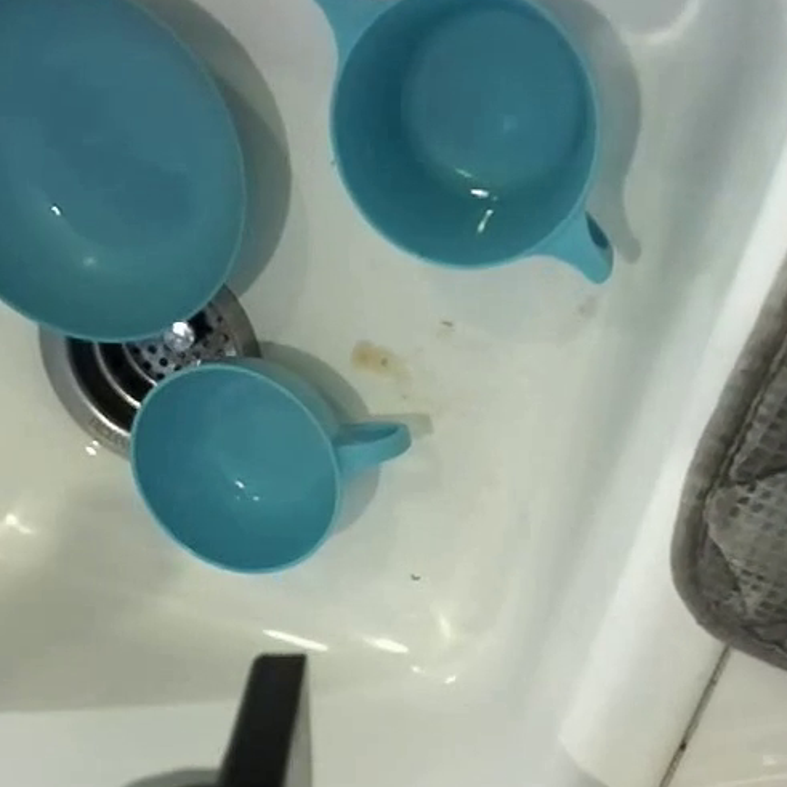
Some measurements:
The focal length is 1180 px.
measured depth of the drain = 56.5 cm
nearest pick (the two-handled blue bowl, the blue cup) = the two-handled blue bowl
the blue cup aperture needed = 10.3 cm
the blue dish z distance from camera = 49.6 cm
